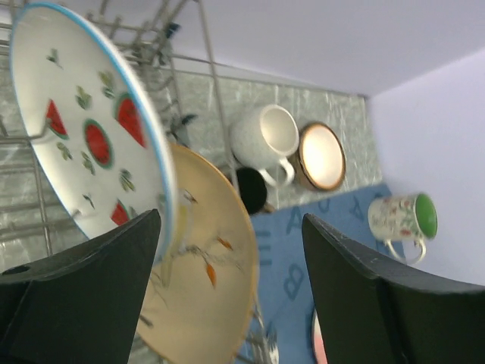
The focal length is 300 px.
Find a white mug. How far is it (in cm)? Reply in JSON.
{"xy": [256, 151], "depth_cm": 43.6}
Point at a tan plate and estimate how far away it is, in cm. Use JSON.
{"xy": [198, 305], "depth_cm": 26.2}
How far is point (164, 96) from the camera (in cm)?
43.8
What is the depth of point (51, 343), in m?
0.070
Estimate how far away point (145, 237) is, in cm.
13.1
